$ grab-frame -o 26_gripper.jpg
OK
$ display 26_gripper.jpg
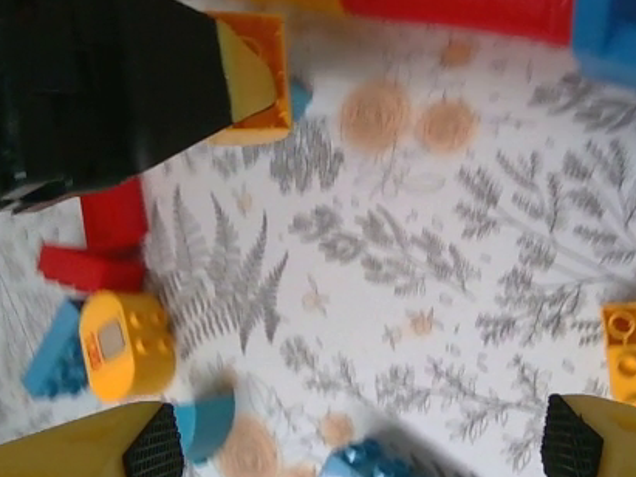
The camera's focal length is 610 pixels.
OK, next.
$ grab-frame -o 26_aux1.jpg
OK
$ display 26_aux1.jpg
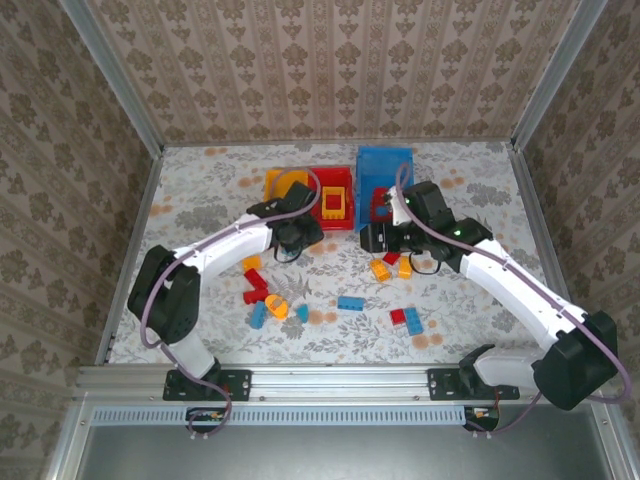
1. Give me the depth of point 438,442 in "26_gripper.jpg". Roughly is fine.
281 mm.
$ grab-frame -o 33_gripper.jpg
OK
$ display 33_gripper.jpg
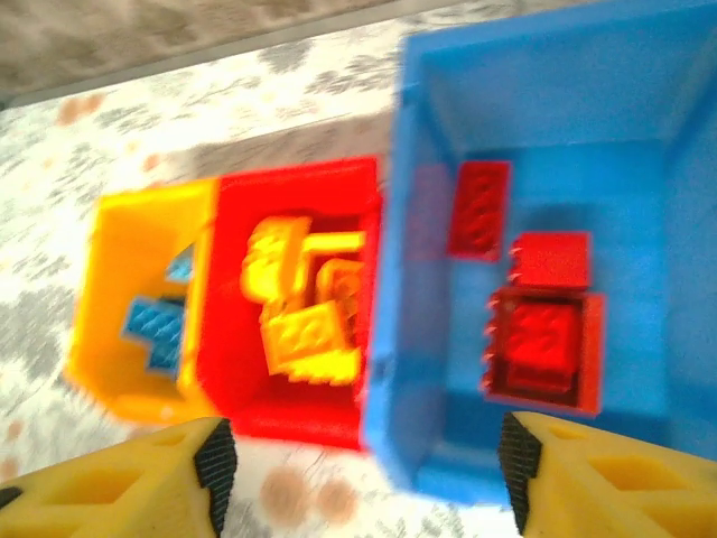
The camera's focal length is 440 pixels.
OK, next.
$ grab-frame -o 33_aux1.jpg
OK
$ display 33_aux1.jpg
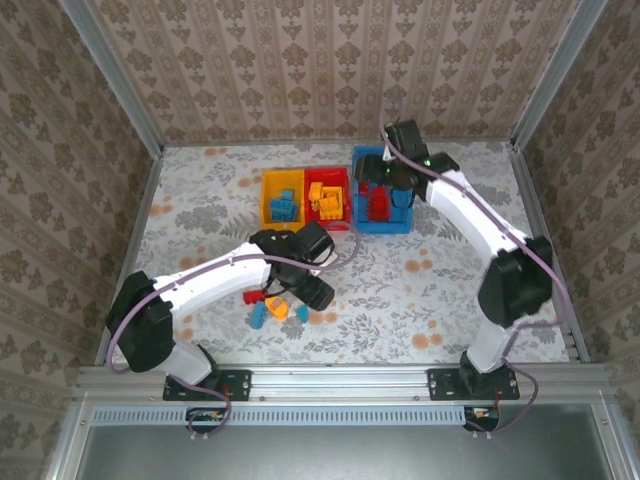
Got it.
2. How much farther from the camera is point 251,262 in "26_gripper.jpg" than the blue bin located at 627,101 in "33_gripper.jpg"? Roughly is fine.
109 mm.
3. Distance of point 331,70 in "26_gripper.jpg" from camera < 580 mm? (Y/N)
Y.
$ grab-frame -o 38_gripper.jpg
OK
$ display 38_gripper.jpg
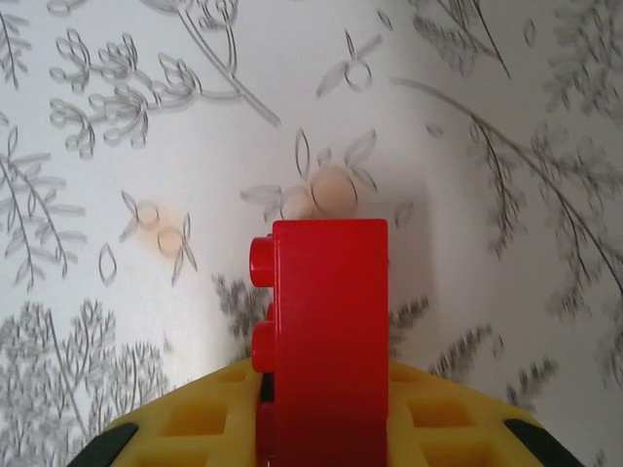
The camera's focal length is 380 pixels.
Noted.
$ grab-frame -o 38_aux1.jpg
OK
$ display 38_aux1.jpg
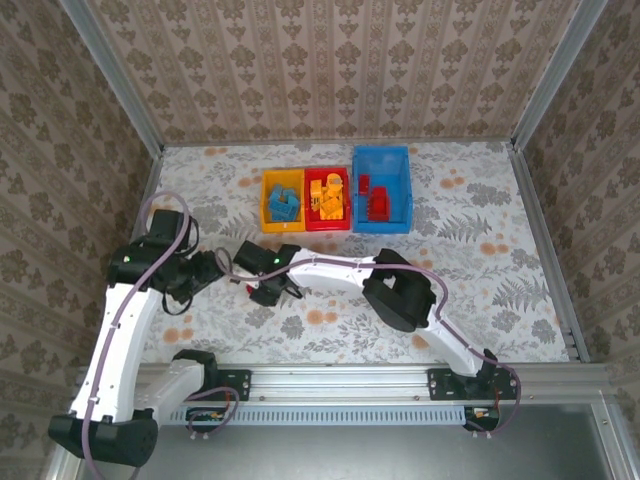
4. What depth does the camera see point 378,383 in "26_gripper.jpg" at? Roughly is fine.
300 mm.
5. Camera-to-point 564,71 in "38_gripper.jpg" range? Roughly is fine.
94 mm.
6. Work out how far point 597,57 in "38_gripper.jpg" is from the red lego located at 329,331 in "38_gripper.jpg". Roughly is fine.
97 mm.
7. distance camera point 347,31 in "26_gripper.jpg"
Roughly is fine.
333 mm.
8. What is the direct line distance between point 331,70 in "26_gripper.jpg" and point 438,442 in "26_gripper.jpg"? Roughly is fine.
201 mm.
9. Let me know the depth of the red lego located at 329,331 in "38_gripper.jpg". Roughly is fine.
61 mm.
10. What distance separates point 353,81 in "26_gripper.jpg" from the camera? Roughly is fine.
327 mm.
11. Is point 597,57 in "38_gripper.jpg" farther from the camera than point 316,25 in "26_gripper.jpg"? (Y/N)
N.
